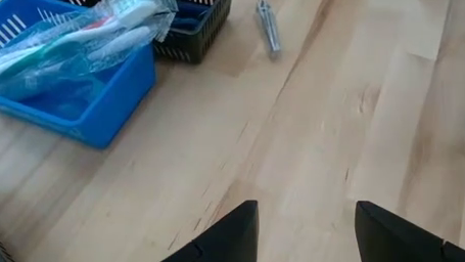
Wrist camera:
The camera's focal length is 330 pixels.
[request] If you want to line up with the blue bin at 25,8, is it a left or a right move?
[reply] Left.
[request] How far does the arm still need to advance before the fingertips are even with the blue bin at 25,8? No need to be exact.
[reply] 24 cm more.
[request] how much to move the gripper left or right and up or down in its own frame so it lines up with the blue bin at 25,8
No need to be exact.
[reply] It's 25 cm to the left and 8 cm up.
